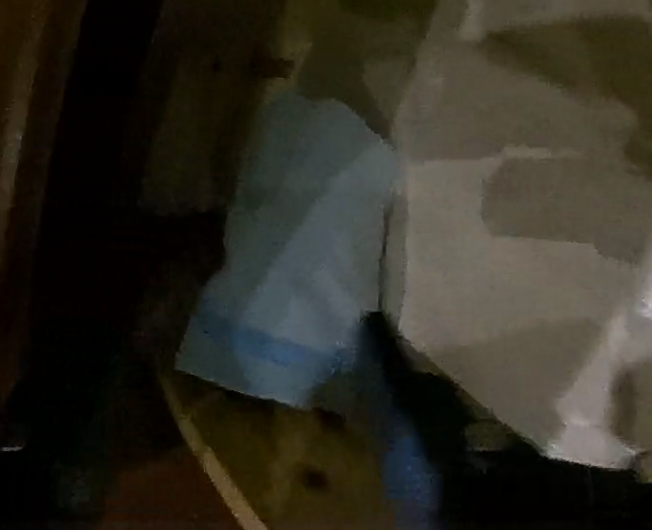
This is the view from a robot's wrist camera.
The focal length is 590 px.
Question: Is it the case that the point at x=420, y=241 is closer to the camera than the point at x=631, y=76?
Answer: No.

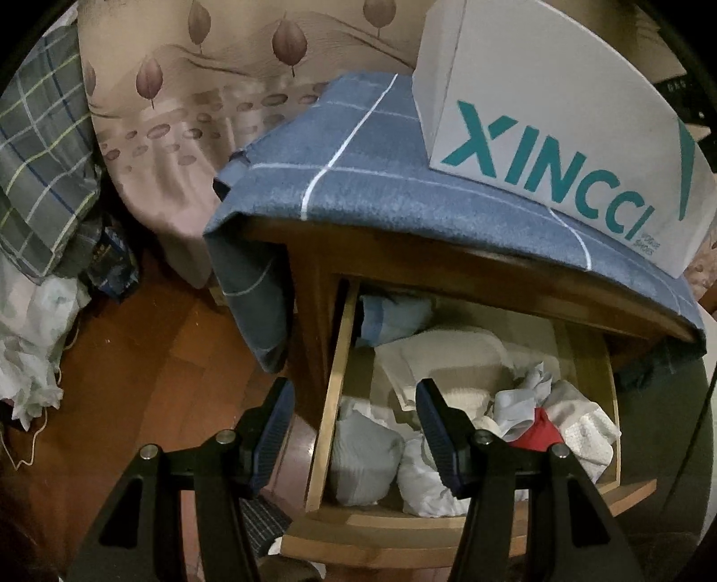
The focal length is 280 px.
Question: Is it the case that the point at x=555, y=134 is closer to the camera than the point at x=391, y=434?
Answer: Yes.

